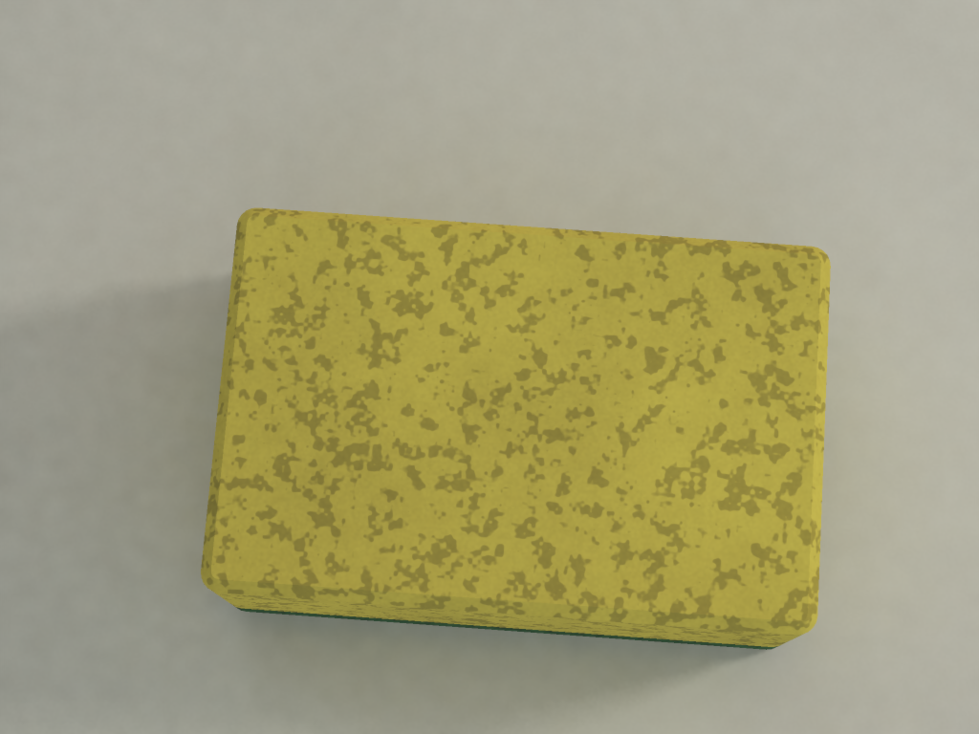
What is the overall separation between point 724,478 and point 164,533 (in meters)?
0.11

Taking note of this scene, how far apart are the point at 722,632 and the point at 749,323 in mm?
53

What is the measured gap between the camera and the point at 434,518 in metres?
0.32

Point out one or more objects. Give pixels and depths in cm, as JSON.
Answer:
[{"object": "sponge", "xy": [521, 429], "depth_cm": 32.7}]

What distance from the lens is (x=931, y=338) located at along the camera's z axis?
372mm

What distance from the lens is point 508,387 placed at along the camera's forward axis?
32.9 cm

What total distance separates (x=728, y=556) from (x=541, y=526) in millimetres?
32

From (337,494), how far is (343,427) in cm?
1.1

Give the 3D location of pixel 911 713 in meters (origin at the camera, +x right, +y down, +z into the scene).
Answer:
(0.078, 0.064, 0.357)

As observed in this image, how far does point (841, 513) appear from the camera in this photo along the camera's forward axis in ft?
1.20

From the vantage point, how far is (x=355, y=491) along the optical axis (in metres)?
0.33

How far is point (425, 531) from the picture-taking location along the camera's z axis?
0.32 m

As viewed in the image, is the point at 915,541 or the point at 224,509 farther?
the point at 915,541

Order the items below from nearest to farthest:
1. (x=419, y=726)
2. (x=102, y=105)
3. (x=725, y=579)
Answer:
(x=725, y=579), (x=419, y=726), (x=102, y=105)

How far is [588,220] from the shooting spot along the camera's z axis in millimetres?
377

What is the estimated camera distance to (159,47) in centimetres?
38.4

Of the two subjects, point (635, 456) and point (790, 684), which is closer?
point (635, 456)

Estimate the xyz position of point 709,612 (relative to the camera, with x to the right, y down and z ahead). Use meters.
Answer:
(0.037, 0.041, 0.321)
